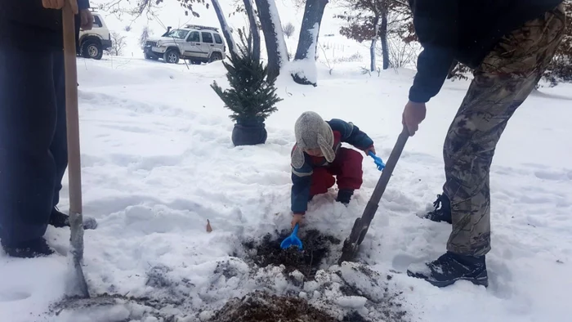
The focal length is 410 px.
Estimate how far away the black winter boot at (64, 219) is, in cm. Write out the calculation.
Edge pixels: (50, 215), (95, 228)
Real size ≈ 26.0 cm
Apparent size = √((95 - 50)² + (228 - 215)²) = 47 px
Distance from the camera = focal length · real size / apparent size = 410 · 26.0 / 47 = 226.8 cm
